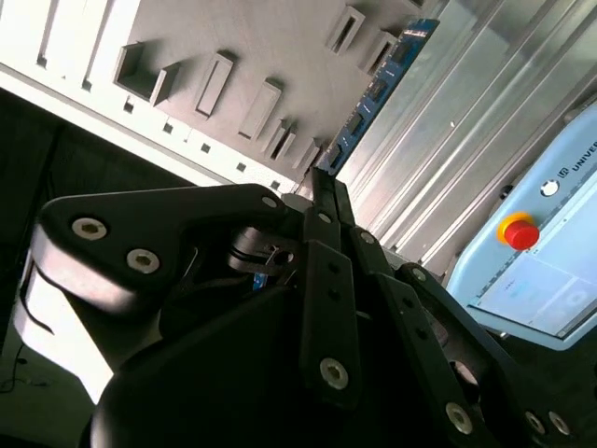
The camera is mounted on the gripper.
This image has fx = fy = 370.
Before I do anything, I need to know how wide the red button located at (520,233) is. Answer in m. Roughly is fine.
0.03m

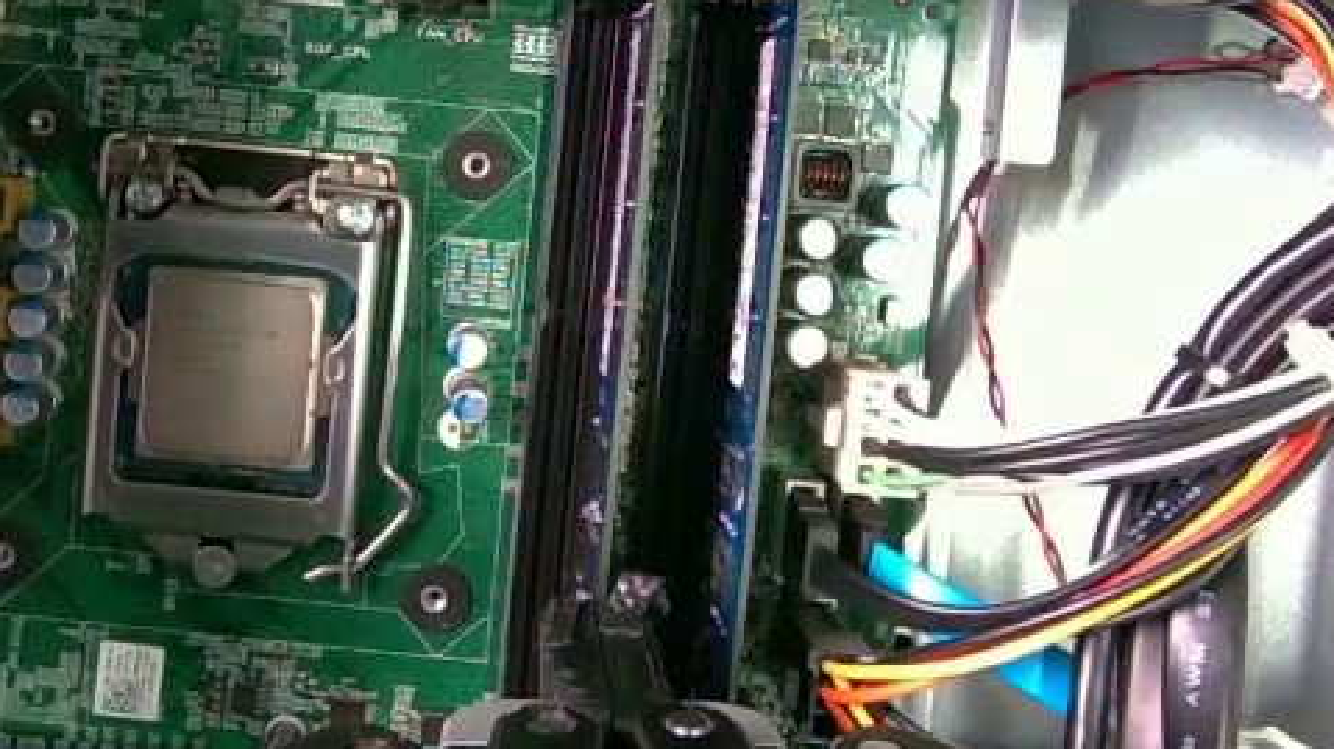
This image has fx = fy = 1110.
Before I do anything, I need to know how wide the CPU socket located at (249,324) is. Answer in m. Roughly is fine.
0.05m

